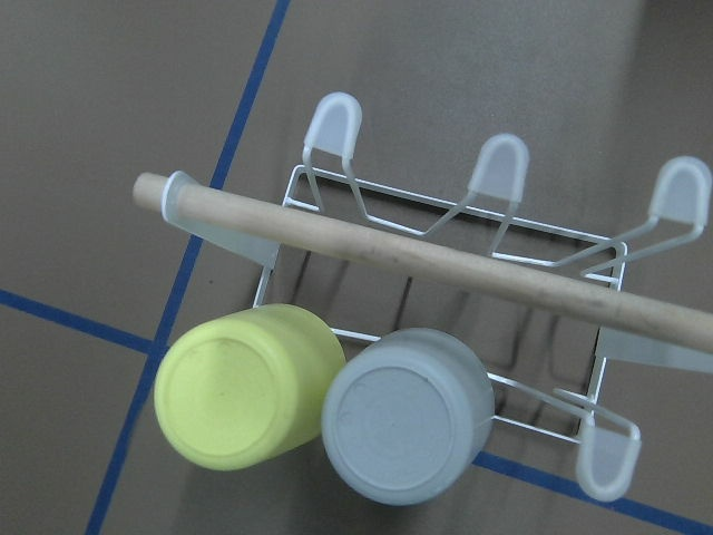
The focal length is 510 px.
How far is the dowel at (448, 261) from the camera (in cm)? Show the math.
Real size ~ 1.2 cm
Opposite edges: (443, 282), (452, 248)
Size in the image = sqrt((452 - 443)**2 + (282 - 248)**2) = 35 px
Distance = focal length * real size / size in the image = 510 * 1.2 / 35 = 17.5 cm
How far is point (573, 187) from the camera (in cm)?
35.3
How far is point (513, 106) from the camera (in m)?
0.36
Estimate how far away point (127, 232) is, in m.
0.37
